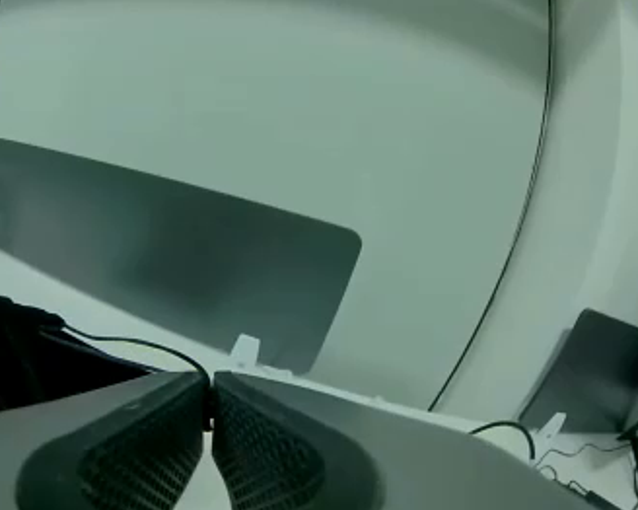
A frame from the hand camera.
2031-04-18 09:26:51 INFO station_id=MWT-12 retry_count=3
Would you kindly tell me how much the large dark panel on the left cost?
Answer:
I can't tell from the photo.
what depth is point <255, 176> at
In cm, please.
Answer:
63.1 centimetres
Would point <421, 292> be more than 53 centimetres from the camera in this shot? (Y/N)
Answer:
Y
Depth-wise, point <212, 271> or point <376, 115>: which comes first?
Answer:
point <212, 271>
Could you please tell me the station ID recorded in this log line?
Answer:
It is MWT-12.
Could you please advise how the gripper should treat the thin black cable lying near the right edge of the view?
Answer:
Lift it gently without pulling or kinking it, as it may be plugged into something.
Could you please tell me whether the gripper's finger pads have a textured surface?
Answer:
Yes, the dark finger pads have a textured, grid-like surface.
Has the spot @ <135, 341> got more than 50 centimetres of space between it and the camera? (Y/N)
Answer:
N
